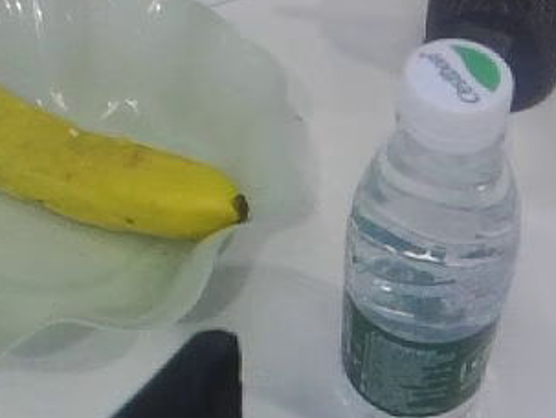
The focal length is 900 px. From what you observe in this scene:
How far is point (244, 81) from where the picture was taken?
0.438 meters

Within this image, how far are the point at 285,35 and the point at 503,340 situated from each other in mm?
228

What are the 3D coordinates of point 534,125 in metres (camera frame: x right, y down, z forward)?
(0.139, -0.045, 0.477)

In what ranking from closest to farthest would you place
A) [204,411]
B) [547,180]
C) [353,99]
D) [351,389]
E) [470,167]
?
[204,411]
[470,167]
[351,389]
[547,180]
[353,99]

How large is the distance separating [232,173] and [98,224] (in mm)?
64

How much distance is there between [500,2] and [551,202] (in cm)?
10.4

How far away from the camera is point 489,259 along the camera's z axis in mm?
280

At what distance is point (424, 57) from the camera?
0.824 ft

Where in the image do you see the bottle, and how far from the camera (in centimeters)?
[433, 250], 27.5 centimeters

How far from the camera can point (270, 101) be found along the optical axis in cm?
42.3

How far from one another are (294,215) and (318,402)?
99 mm

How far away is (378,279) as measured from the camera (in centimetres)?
29.2

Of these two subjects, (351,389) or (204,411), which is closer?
(204,411)

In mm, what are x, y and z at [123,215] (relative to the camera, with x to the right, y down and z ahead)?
(-66, 2, 406)

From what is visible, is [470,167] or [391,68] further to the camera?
[391,68]

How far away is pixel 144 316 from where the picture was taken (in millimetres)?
391

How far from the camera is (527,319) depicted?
1.318 ft

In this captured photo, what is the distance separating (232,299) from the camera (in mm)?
413
